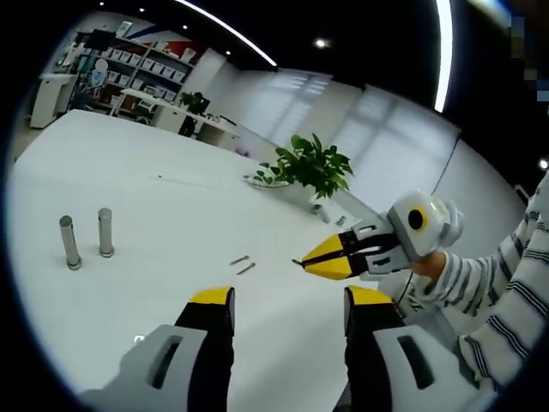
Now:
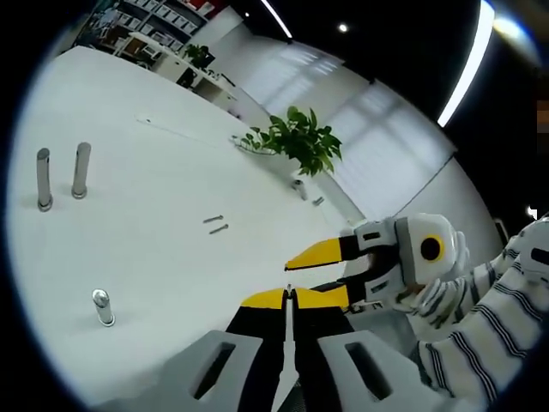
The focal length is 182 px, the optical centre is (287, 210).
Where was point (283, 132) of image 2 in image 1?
[292, 162]
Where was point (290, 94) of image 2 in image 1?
[291, 122]
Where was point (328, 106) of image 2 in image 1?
[330, 124]
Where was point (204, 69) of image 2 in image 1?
[202, 114]
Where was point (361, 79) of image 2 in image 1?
[353, 89]
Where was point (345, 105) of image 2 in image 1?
[346, 118]
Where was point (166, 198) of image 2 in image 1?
[191, 248]
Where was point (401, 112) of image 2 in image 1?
[399, 110]
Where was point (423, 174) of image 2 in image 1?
[436, 165]
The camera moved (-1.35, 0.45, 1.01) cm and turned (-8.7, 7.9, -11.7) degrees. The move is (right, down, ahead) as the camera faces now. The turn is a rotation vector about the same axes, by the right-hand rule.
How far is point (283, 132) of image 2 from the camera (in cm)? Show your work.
Same point in image 1: (292, 162)
Lens distortion: small
Corrected for the turn = (292, 162) rotated by (8.7, -7.9, 11.7) degrees = (280, 131)
Parallax in x = 280 - 283 = -3 px, too small to triangulate
Depth ≈ 76.9 cm
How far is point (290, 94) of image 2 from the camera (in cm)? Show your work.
Same point in image 1: (291, 122)
Lens distortion: too large to triangulate
Depth ≈ 280.0 cm
